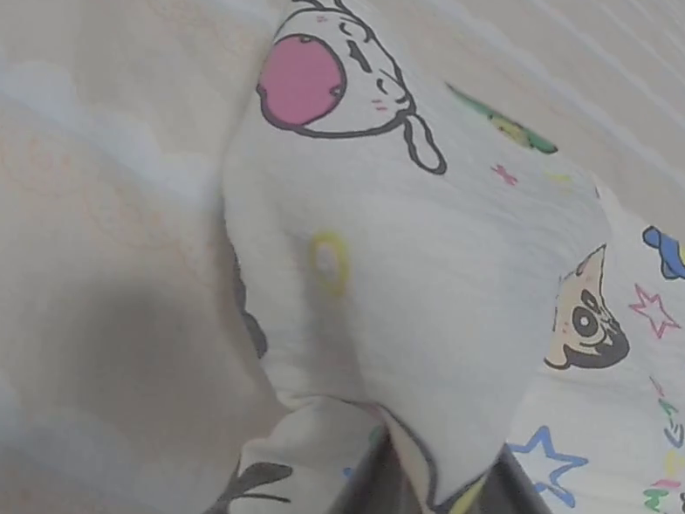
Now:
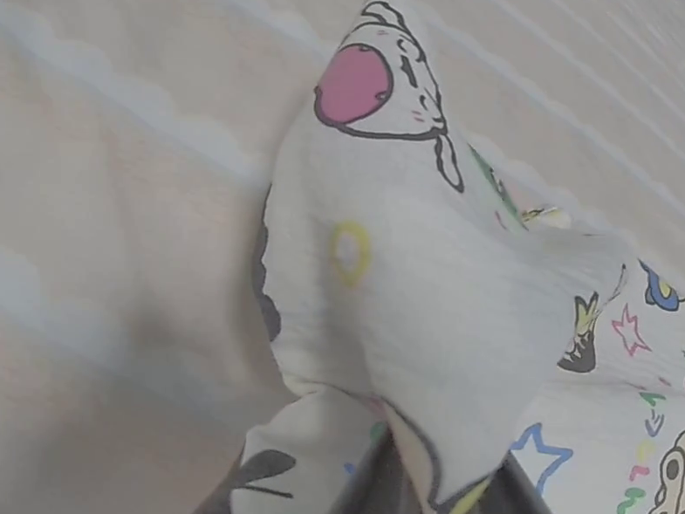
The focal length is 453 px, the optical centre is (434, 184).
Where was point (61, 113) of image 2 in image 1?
[198, 259]
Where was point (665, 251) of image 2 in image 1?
out of view
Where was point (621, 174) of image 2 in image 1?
out of view
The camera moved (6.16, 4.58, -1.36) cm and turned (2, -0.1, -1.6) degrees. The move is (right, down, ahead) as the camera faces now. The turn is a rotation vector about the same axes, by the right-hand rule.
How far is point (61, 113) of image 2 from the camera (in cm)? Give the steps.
Same point in image 1: (198, 259)
Lens distortion: too large to triangulate
Depth ≈ 12.4 cm
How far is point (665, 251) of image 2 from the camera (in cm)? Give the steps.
Same point in image 1: out of view, so can't triangulate
Depth ≈ 29.9 cm
